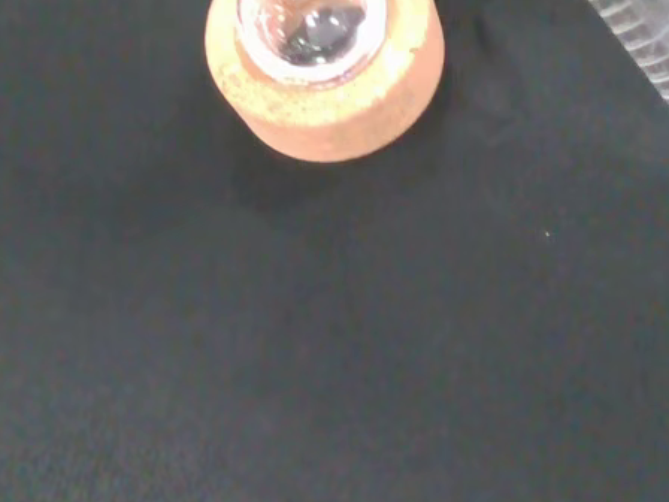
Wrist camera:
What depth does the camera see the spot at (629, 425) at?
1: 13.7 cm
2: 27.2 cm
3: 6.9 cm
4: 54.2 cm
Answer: 2
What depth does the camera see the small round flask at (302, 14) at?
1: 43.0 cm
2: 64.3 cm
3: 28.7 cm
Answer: 3
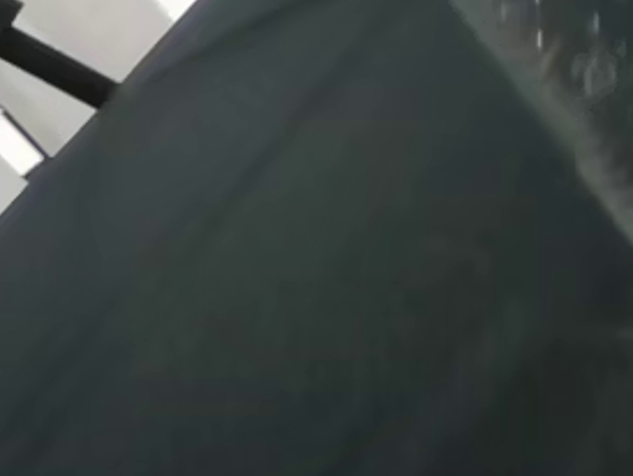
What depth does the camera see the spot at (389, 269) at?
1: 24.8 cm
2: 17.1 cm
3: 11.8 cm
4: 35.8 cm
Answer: 4
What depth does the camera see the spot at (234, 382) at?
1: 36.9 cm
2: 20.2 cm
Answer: 1
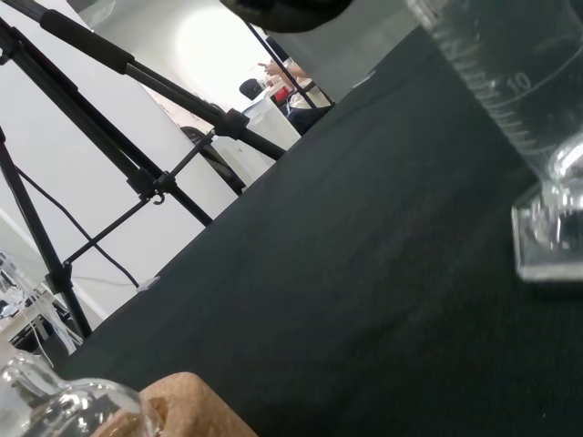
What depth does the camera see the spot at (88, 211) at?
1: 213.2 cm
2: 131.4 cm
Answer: 1
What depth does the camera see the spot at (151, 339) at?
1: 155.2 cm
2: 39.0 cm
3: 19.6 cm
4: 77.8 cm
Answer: 2
